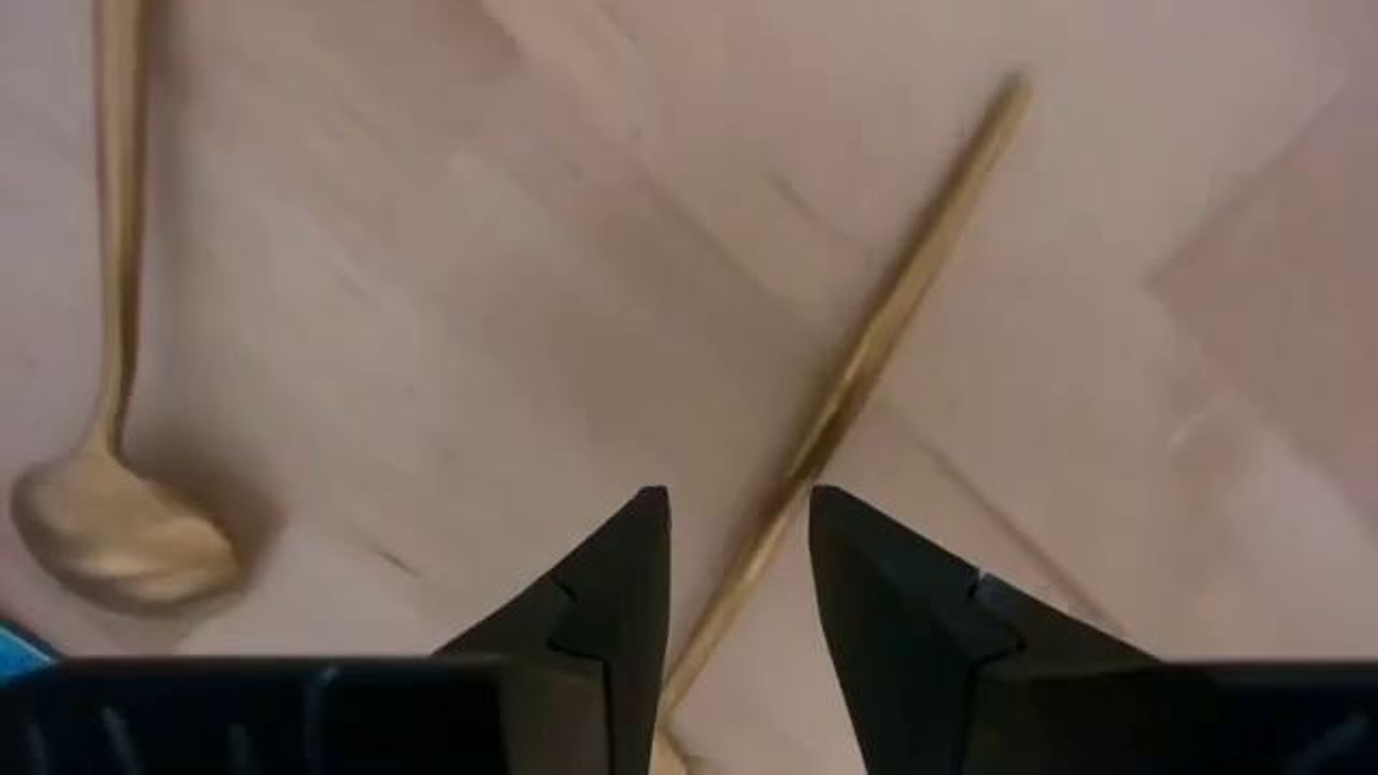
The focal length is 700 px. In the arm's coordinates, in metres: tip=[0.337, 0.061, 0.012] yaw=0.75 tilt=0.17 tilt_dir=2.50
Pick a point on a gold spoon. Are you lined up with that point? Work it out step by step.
Gold spoon: at (862, 367)
Spot straight below the gripper: (745, 472)
Gap right in the picture ≈ 0.021 m
Gap up in the picture ≈ 0.020 m
Picture right, in the arm's axes = (cos(yaw), sin(yaw)) = (cos(0.75), sin(0.75)) = (0.732, 0.682)
Picture up, in the arm's axes = (-sin(yaw), cos(yaw)) = (-0.682, 0.732)
Move = gap right * picture right + gap up * picture up = 0.021 * (0.732, 0.682) + 0.020 * (-0.682, 0.732) = (0.002, 0.029) m
Goal = tip + move = (0.337, 0.061) + (0.002, 0.029) = (0.339, 0.090) m
Distance to move = sqrt(0.002^2 + 0.029^2) = 0.029 m
Lined up (within 0.02 m)? 0.029 >= 0.02, so no
